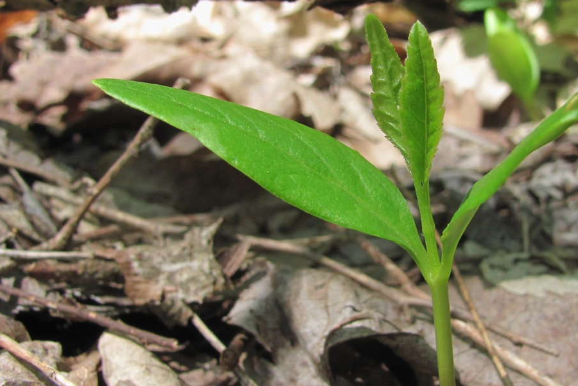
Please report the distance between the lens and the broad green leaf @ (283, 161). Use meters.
0.083 m.

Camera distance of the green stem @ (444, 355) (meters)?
0.090 m.

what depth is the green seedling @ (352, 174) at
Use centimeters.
8.7 cm.

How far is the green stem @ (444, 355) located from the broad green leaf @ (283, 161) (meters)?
0.030 m.

